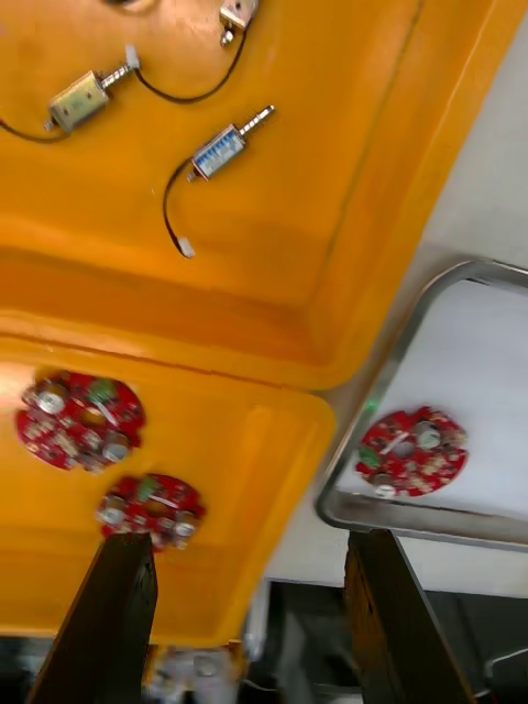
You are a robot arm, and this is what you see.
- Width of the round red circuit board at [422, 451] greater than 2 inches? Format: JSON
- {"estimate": true}
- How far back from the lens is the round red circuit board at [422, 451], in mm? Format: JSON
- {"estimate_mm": 362}
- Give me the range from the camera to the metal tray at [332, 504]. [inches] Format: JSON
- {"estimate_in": 15.4}
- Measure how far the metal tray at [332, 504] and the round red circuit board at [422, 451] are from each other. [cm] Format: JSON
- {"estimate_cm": 9.4}
